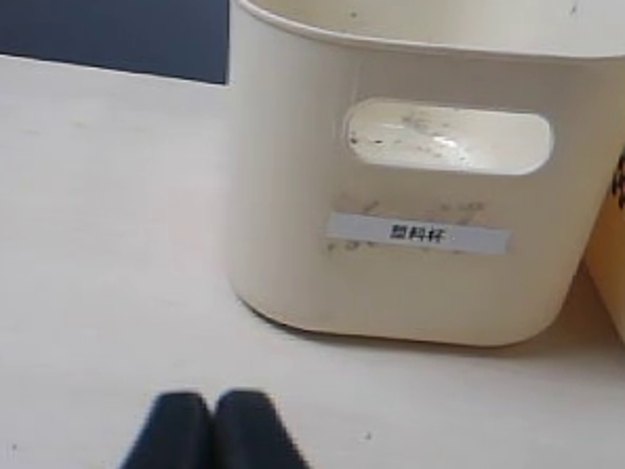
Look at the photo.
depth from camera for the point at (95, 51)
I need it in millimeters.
1074 mm
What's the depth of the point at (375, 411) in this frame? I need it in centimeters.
45 cm
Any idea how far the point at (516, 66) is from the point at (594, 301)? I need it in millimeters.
180 mm
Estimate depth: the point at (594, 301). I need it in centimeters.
55 cm
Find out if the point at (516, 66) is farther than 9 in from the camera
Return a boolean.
true
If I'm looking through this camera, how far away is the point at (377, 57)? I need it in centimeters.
40 cm
